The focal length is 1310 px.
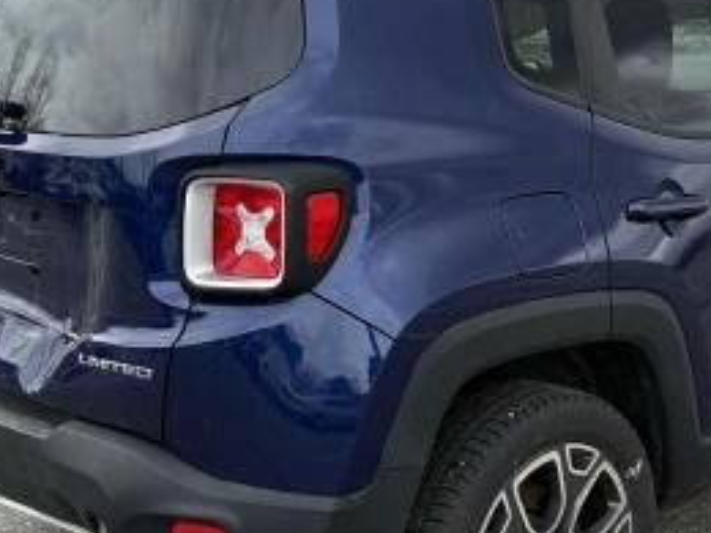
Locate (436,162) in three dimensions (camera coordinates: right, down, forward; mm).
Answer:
(156, -199, 2510)

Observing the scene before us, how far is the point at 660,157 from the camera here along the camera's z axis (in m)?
2.90

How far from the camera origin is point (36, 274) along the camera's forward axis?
282 cm

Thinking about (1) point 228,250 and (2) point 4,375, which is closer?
(1) point 228,250

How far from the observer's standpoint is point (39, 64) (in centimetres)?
295

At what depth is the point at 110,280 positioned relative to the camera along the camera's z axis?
8.46 ft

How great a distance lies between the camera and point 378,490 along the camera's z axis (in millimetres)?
2459

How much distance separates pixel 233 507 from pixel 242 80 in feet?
2.60

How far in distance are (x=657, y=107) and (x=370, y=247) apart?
0.93 metres

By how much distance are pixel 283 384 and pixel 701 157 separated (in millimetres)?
1210

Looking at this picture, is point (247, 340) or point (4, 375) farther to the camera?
point (4, 375)

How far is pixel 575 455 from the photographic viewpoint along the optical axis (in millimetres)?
2759

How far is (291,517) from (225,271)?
465 mm

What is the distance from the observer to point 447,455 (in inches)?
103

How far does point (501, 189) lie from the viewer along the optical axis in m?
2.59

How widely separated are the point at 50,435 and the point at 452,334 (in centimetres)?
83

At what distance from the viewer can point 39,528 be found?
3.89m

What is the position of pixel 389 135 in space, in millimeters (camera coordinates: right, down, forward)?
(66, -247, 2472)

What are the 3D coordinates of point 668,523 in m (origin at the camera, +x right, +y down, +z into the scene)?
(0.94, 0.77, 3.84)

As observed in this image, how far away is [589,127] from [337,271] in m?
0.72
